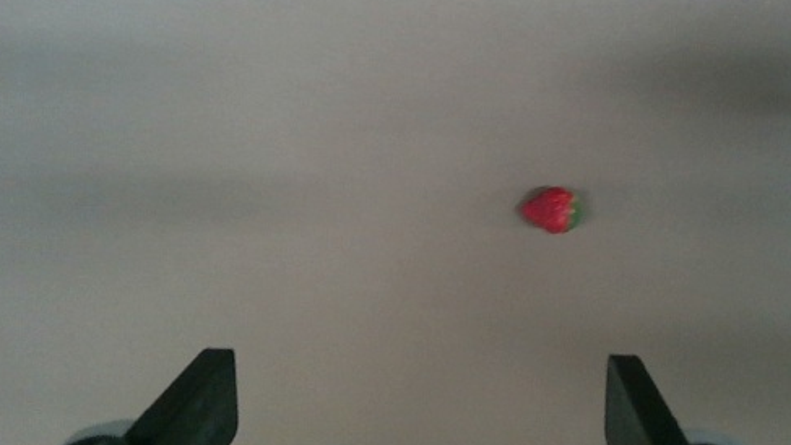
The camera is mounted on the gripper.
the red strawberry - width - 3.5 cm
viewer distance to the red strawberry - 42.4 cm
